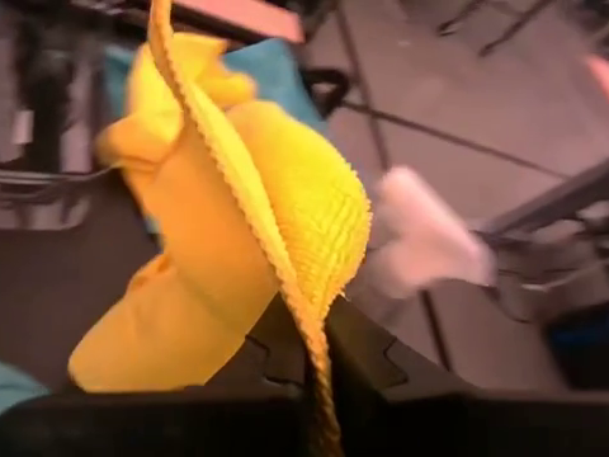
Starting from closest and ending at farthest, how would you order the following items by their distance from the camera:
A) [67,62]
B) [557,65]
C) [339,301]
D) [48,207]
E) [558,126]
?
[339,301], [48,207], [67,62], [558,126], [557,65]

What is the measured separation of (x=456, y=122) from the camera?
2819 mm

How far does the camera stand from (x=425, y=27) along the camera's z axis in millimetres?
3275

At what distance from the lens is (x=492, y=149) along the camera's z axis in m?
2.936

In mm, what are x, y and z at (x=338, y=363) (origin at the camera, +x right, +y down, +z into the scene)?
(6, 24, 75)

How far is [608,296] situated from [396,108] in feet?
4.806

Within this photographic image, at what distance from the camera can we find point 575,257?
237.9 cm

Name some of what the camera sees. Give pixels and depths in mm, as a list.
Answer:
- hem [311, 343]: 77 mm

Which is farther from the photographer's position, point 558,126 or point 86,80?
point 558,126

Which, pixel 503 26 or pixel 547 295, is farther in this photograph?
pixel 503 26

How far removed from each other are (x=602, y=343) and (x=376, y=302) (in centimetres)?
229.5

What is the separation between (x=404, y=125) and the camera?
245.8cm

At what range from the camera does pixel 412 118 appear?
2.537m

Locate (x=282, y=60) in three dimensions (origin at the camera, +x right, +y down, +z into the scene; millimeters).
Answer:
(-33, -243, 593)

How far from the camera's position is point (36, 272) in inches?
13.00

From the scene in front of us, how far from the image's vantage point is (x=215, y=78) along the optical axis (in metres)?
0.493

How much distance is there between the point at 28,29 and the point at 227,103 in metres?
0.232

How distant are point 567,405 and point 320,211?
0.066 meters
